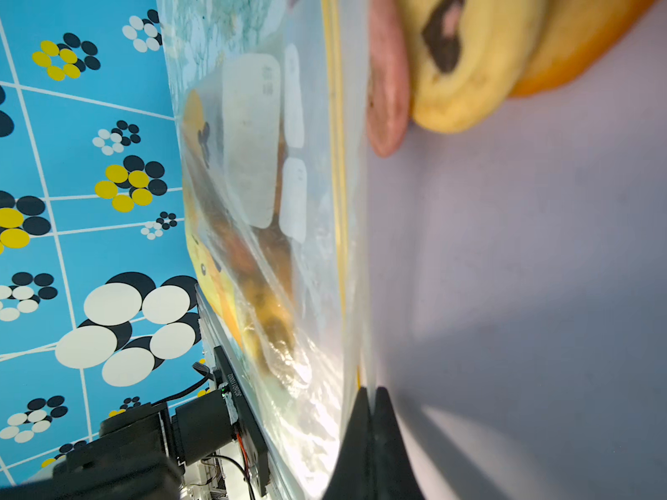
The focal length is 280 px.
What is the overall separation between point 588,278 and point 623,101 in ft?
0.091

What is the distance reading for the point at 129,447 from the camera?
0.319 m

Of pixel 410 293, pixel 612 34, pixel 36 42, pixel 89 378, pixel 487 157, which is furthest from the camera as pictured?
pixel 89 378

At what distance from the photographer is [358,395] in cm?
8.6

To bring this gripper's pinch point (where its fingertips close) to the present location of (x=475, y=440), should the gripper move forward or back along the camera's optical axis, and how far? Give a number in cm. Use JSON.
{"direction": "back", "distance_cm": 2.2}

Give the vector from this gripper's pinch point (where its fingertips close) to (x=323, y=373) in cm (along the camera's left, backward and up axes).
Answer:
(1.5, -4.2, -0.7)

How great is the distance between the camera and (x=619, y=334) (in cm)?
4.4

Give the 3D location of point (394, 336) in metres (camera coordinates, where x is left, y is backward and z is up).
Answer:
(-0.022, -0.094, -0.028)

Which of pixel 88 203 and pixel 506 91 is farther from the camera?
pixel 88 203

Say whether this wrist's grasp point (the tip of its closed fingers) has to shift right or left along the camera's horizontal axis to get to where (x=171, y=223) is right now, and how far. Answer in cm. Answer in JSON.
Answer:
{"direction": "left", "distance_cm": 31.4}

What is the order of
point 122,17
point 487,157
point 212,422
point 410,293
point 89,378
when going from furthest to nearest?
point 89,378 > point 122,17 > point 212,422 > point 410,293 > point 487,157

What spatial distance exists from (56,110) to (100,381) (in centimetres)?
44.1

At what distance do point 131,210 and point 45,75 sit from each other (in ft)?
0.638

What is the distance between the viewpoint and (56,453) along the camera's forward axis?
0.578 metres

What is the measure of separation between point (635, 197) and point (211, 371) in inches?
18.71

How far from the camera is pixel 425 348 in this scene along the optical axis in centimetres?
8.3

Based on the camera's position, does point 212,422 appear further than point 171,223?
No

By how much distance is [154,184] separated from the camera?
1.763ft

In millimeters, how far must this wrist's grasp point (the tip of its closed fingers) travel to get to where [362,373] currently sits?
12

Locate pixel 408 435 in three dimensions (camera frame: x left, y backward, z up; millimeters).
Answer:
(-27, -96, -60)

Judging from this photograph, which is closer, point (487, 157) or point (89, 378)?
point (487, 157)

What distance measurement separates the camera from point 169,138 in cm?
52.8

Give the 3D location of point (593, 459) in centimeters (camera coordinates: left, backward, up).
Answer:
(-5.2, -5.1, -3.9)

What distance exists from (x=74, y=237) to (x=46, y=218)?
1.56 inches

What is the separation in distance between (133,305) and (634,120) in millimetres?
689

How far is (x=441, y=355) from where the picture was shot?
7.9 centimetres

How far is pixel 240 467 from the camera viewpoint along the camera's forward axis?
33.6 centimetres
